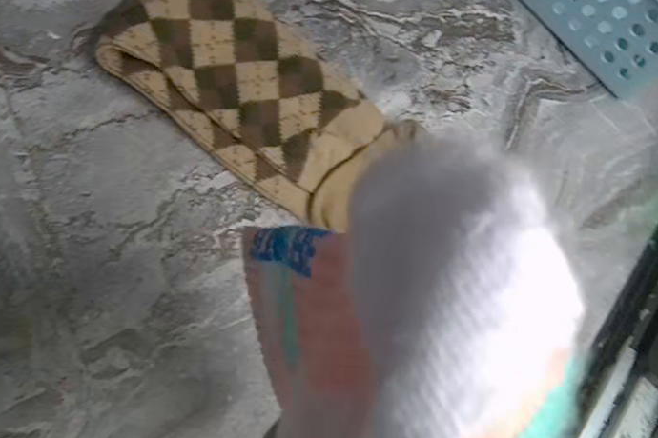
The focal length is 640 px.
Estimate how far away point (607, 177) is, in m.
0.430
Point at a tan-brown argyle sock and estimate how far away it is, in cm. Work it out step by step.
Location: (230, 71)
Opposite edges: (197, 140), (289, 27)
Size in the image = sqrt((289 - 197)^2 + (140 - 27)^2) = 146 px
Actual size ≈ 8.2 cm
Depth = focal length * actual size / size in the image = 640 * 8.2 / 146 = 35.9 cm
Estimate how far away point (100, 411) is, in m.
0.292
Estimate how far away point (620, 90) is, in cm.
44.2
